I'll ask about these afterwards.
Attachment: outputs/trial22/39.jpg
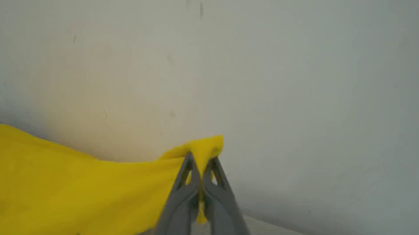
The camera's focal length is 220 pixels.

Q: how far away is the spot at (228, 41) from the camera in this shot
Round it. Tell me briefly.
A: Roughly 25 centimeters.
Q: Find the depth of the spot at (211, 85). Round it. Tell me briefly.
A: About 29 centimeters.
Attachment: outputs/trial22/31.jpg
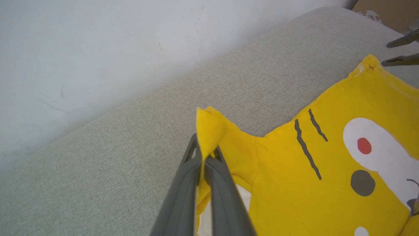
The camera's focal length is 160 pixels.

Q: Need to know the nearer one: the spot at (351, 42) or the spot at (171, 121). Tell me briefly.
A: The spot at (171, 121) sits closer.
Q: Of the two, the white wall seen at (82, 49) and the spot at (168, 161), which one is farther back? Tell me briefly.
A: The white wall seen at (82, 49) is the farther one.
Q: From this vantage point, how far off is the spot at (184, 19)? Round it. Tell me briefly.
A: The camera is 37 centimeters from the spot at (184, 19).
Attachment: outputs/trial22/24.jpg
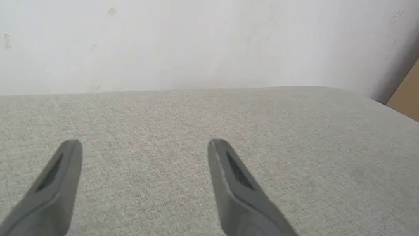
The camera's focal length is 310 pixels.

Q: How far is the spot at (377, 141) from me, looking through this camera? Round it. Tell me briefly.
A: It's 36 centimeters away.
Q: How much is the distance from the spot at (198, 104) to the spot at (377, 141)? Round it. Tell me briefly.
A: I get 19 centimeters.
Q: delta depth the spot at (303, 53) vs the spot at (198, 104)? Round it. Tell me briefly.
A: The spot at (303, 53) sits 37 centimeters further back.
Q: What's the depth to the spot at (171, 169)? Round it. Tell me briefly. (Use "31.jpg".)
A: That's 21 centimeters.
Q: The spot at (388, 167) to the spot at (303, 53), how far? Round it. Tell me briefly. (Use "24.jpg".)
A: About 42 centimeters apart.
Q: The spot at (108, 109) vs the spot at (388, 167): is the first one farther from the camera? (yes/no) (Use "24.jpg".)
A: No.
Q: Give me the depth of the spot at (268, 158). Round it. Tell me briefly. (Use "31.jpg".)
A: The spot at (268, 158) sits about 21 centimeters away.
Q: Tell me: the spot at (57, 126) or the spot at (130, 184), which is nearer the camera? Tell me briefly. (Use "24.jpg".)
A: The nearer one is the spot at (130, 184).
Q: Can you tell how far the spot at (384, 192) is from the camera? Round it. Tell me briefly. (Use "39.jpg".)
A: Somewhere near 32 centimeters.
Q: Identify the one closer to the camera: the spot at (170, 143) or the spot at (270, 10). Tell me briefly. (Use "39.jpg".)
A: The spot at (270, 10).
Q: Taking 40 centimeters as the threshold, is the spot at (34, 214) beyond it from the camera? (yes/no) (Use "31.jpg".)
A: No.
